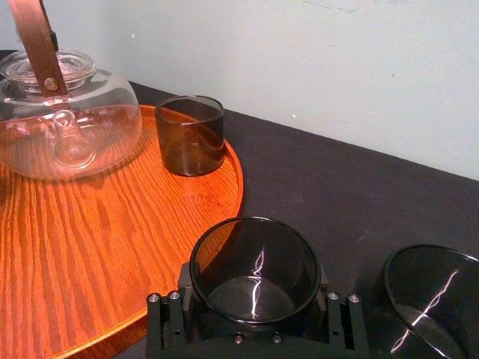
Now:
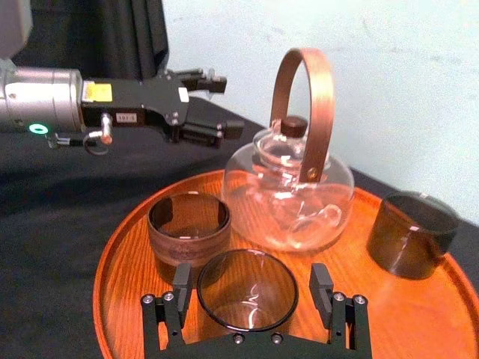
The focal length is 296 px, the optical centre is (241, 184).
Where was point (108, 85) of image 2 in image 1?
out of view
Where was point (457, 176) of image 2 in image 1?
[253, 82]
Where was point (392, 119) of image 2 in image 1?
[192, 36]
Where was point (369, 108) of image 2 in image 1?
[171, 28]
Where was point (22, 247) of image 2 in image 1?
out of view
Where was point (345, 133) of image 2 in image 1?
[161, 60]
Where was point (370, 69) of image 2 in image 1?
out of view
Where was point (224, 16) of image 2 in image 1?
out of view
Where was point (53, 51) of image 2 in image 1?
out of view
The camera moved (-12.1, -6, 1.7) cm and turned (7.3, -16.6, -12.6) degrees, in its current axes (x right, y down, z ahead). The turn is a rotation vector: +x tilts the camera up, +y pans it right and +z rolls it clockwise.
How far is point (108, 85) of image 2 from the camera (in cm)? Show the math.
In image 1: out of view, so can't triangulate
Estimated depth ≈ 28.1 cm
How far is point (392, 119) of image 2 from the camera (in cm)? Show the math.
In image 1: (192, 36)
Lens distortion: small
Corrected for the turn = (192, 36) rotated by (-7.3, 16.6, 12.6) degrees = (306, 82)
Disparity in x = 306 - 392 = -86 px
Pixels from centre = 306 - 241 = 65 px
Depth = (focal length * move right - pixels from centre * move ahead) / disparity = (296 * (-12.1) - 65 * 1.7) / (-86) = (-3581.6 - 110.5) / (-86) = -3692.1 / (-86) = 42.9 cm
